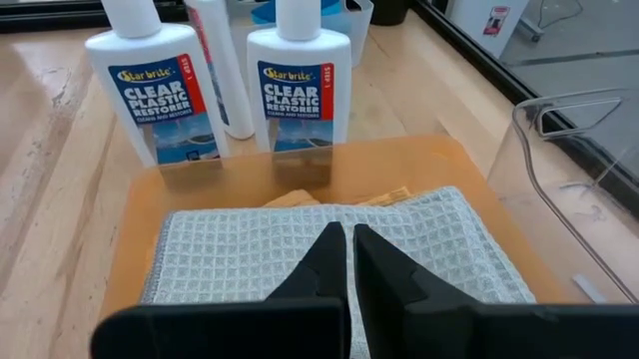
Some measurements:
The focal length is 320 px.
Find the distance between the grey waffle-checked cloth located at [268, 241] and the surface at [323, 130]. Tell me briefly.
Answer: 0.099 m
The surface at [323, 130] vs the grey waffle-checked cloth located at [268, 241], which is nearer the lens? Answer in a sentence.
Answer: The grey waffle-checked cloth located at [268, 241] is closer to the camera.
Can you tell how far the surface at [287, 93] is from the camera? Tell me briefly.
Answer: 0.219 m or so.
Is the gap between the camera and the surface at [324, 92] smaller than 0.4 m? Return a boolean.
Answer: True
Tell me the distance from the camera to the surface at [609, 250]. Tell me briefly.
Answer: 0.273 m, roughly.
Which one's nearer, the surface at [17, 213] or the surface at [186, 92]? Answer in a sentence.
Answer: That's the surface at [186, 92].
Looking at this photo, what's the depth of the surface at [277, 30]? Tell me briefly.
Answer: 0.196 m.
